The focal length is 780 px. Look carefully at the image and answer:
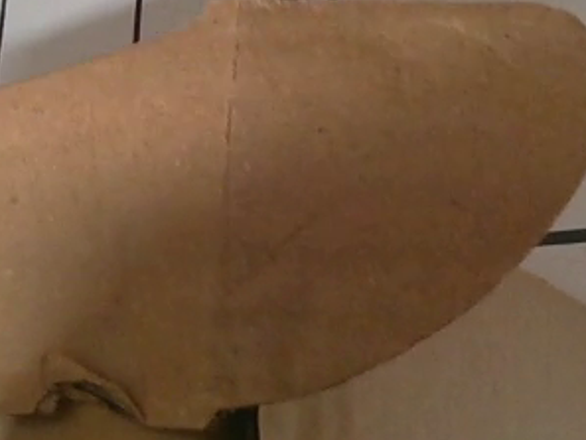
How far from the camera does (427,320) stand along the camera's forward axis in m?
0.075

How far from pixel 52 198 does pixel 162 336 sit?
2.4 centimetres

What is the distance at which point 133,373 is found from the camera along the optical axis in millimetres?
81

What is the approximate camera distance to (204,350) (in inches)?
3.03

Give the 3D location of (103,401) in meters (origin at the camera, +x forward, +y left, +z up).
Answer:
(0.084, 0.020, -0.019)

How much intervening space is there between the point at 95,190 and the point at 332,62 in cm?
3.1

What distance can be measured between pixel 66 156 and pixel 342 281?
3.8 cm

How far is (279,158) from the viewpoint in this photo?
7.7 centimetres

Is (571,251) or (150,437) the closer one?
(150,437)

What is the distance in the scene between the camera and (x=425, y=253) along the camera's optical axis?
0.247 ft

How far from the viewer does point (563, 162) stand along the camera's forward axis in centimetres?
7.7

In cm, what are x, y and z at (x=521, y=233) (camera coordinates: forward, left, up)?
(7.6, -2.2, -0.1)

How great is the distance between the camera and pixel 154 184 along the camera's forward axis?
0.083m

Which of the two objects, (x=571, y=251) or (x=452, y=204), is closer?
(x=452, y=204)

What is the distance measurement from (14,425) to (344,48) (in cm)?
5.8

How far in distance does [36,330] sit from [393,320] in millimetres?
42

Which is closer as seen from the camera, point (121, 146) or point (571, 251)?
point (121, 146)

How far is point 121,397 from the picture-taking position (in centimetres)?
8.1

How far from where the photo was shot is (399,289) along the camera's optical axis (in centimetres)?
7.5

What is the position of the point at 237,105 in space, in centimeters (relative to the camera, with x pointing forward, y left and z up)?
(7.9, 0.6, 1.2)
